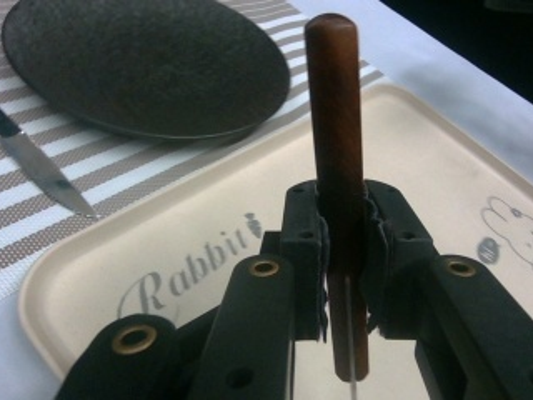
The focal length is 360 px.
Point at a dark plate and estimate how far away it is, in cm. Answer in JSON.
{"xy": [165, 69], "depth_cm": 29.5}
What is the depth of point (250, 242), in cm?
22.9
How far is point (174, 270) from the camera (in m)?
0.20
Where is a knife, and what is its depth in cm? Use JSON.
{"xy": [40, 169], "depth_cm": 21.3}
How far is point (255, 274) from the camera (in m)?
0.07
